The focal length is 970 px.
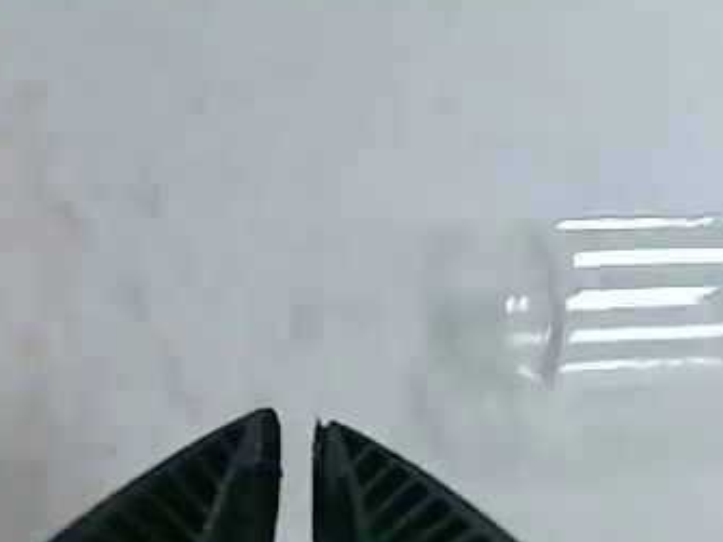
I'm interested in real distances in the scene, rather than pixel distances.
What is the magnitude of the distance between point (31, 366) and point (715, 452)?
16.4 cm

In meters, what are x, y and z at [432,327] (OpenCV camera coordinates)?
(0.018, 0.014, 0.241)

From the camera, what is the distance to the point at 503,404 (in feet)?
0.764

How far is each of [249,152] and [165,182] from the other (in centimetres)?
2.4

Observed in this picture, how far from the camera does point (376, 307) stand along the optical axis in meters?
0.242

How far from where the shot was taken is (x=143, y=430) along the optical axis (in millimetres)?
221

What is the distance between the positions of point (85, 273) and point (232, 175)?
0.153ft

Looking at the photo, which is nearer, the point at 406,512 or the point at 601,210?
the point at 406,512

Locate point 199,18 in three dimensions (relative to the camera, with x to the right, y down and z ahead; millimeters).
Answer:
(-47, -73, 282)

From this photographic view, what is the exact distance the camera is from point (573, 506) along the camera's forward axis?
223 millimetres

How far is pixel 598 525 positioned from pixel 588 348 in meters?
0.045

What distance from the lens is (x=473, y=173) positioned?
269mm

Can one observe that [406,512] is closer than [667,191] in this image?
Yes

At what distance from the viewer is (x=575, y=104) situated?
0.289m

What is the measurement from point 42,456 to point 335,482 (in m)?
0.115

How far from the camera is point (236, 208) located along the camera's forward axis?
0.825 feet

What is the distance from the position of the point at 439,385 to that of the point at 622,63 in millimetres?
129

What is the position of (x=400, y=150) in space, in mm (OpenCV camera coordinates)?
(11, -33, 269)

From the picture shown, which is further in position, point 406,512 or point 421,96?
point 421,96

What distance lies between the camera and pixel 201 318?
9.24 inches

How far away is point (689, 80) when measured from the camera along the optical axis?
0.303 m
